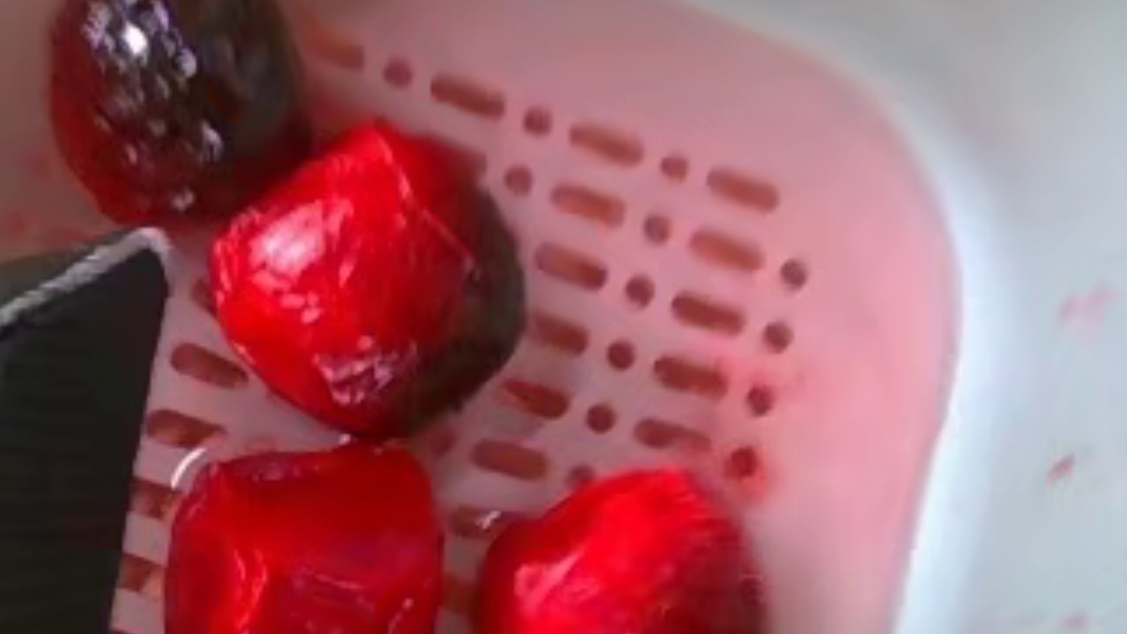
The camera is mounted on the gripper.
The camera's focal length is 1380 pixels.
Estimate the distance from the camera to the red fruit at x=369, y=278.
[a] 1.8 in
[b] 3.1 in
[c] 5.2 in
[c] 5.2 in
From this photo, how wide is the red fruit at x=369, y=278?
1.1 in
